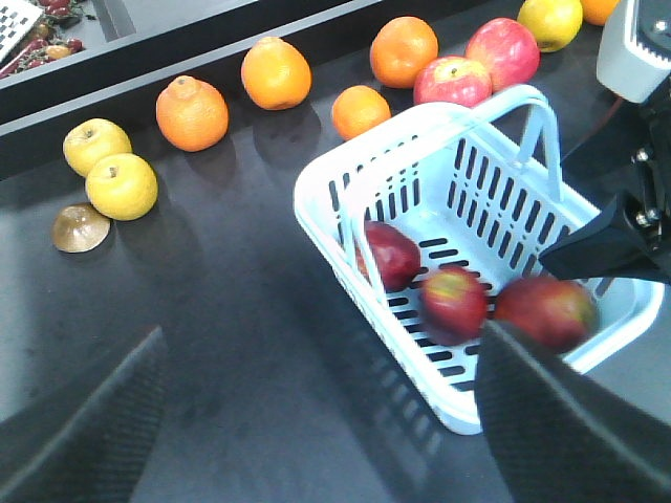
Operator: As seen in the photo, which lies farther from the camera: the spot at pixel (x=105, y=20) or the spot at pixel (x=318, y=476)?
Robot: Looks like the spot at pixel (x=105, y=20).
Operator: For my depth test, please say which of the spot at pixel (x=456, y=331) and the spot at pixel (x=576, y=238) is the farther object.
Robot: I think the spot at pixel (x=456, y=331).
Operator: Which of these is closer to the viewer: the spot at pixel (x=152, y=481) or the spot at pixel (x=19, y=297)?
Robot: Going with the spot at pixel (x=152, y=481).
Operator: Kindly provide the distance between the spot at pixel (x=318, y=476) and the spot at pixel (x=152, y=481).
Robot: 15.2 centimeters or so.
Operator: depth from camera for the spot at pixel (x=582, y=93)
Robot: I'd say 69.1 centimeters.
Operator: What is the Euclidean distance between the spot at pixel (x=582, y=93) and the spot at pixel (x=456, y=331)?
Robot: My estimate is 40.9 centimeters.
